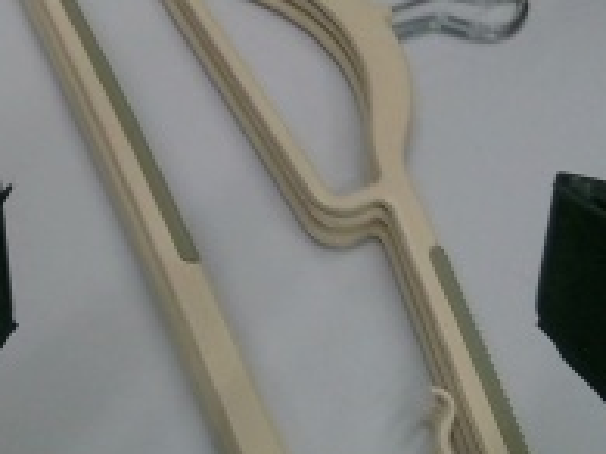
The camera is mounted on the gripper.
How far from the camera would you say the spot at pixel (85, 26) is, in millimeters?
272 mm
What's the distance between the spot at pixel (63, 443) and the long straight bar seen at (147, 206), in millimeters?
81 mm
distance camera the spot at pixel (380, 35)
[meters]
0.286 m
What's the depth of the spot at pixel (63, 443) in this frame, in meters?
0.194 m
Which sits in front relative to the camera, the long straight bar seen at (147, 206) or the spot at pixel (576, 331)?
the spot at pixel (576, 331)
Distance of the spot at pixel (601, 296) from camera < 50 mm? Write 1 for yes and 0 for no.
0
